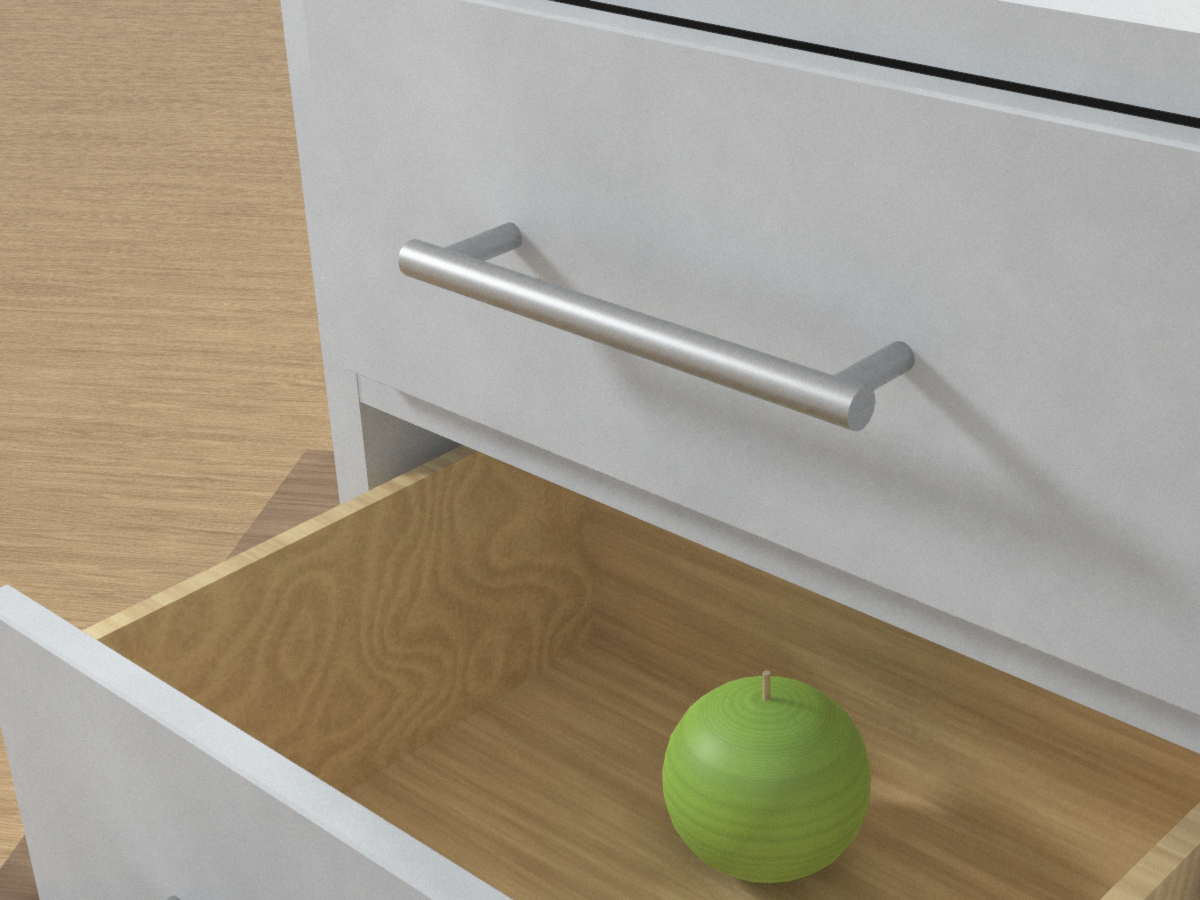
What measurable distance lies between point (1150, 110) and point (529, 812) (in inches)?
13.07

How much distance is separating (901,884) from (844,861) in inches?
0.85

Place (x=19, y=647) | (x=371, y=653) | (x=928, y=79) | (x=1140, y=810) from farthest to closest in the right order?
1. (x=371, y=653)
2. (x=1140, y=810)
3. (x=19, y=647)
4. (x=928, y=79)

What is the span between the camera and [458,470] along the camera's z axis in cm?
68.0

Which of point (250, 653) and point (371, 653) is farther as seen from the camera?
point (371, 653)

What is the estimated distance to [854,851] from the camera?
0.645 meters

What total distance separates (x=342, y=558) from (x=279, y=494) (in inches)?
11.62

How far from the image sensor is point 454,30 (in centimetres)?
53.8

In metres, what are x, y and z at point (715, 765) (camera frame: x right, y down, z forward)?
(0.037, 0.100, 0.604)

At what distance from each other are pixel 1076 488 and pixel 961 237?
6.5 centimetres

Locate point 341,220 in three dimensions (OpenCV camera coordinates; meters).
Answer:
(-0.083, -0.074, 0.609)

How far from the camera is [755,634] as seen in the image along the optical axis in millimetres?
699

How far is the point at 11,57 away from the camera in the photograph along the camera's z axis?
490.0 centimetres

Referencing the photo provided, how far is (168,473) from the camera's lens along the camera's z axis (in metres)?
2.785

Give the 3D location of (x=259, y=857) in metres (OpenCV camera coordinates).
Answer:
(-0.087, 0.104, 0.486)

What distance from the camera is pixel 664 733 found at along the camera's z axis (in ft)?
2.330

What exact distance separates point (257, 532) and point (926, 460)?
0.495 metres

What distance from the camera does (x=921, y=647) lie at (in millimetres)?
642

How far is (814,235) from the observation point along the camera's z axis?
1.551ft

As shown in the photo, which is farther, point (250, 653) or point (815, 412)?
point (250, 653)

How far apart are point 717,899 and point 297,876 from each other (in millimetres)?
195

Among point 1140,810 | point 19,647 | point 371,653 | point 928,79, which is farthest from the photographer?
point 371,653
